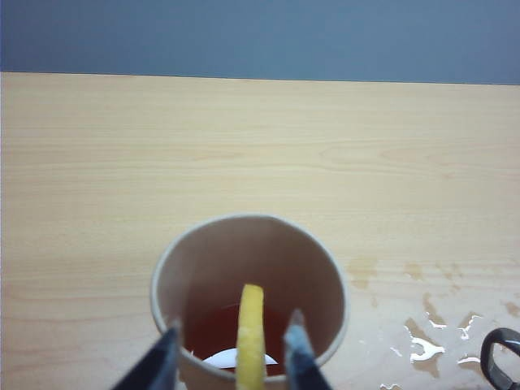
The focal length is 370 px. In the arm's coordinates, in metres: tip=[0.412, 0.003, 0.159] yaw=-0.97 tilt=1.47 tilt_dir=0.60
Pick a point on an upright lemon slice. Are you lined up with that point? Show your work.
Upright lemon slice: at (250, 336)
Spot straight below the gripper: (230, 343)
Offset right in the picture ≈ 0.006 m
Offset up in the picture ≈ 0.001 m
Picture right, in the arm's axes = (cos(yaw), sin(yaw)) = (cos(-0.97), sin(-0.97)) = (0.565, -0.825)
Picture up, in the arm's axes = (-sin(yaw), cos(yaw)) = (0.825, 0.565)
Move = offset right × picture right + offset up × picture up = 0.006 × (0.565, -0.825) + 0.001 × (0.825, 0.565) = (0.004, -0.004) m
Target = tip + move = (0.412, 0.003) + (0.004, -0.004) = (0.416, -0.001) m
Length of the move = √(0.004² + (-0.004)²) = 0.006 m
Lined up (within 0.02 m)? 0.006 < 0.02, so yes
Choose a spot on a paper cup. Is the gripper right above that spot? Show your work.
Paper cup: at (248, 244)
Spot straight below the gripper: (230, 343)
Offset right in the picture ≈ 0.001 m
Offset up in the picture ≈ 0.073 m
Picture right, in the arm's axes = (cos(yaw), sin(yaw)) = (cos(-0.97), sin(-0.97)) = (0.565, -0.825)
Picture up, in the arm's axes = (-sin(yaw), cos(yaw)) = (0.825, 0.565)
Move = offset right × picture right + offset up × picture up = 0.001 × (0.565, -0.825) + 0.073 × (0.825, 0.565) = (0.061, 0.040) m
Target = tip + move = (0.412, 0.003) + (0.061, 0.040) = (0.473, 0.043) m
Length of the move = √(0.061² + 0.040²) = 0.073 m
Lined up (within 0.02 m)? 0.073 ≥ 0.02, so no
